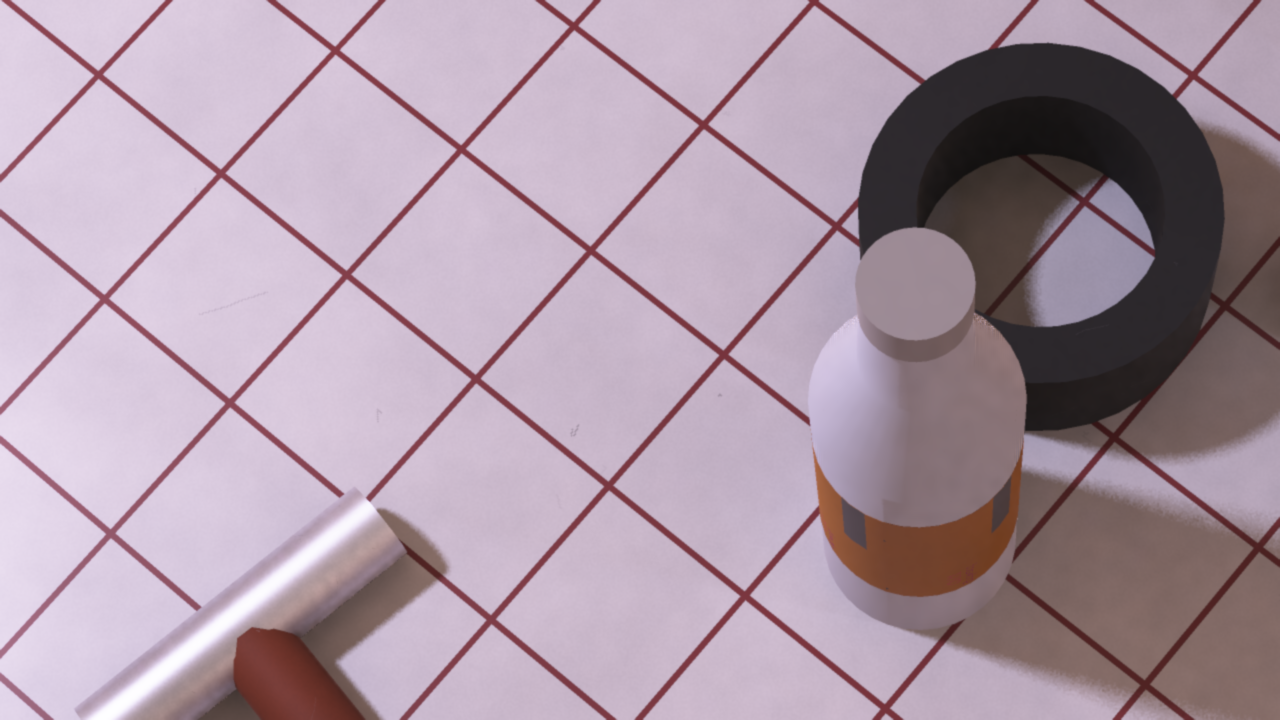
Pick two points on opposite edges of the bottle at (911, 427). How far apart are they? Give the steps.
Actual span ≈ 5.8 cm
Edge pixels: (810, 421), (1023, 435)
Span in pixels = √((1023 − 810)² + (435 − 421)²) = 213 px
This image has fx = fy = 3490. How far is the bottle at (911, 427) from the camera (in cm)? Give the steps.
Depth = focal length × actual span ÷ span in pixels = 3490 × 5.8 ÷ 213 = 95.0 cm
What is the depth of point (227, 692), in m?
1.077
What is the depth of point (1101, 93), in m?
1.081
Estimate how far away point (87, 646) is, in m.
1.100
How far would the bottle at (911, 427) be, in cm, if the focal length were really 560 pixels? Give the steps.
Depth = focal length × actual span ÷ span in pixels = 560 × 5.8 ÷ 213 = 15.2 cm
